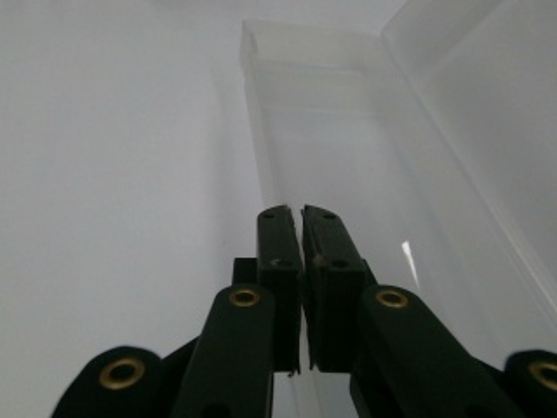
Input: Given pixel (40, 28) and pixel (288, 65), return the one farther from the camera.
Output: The more distant is pixel (40, 28).
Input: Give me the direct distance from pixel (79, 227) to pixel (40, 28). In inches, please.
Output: Around 5.7 inches, point to point.
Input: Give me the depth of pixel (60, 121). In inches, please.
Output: Roughly 7.1 inches.
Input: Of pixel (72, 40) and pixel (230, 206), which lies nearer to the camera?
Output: Pixel (230, 206) is the nearer one.
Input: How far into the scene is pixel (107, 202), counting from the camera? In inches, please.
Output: Approximately 6.3 inches.
